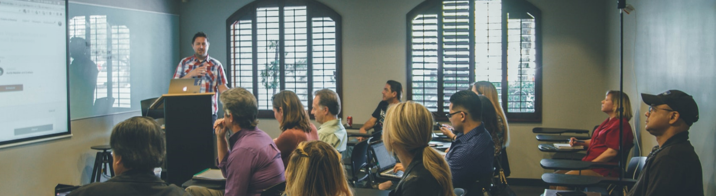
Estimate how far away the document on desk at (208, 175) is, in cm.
322.1
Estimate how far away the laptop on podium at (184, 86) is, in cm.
405.5
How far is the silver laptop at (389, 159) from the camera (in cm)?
359.6
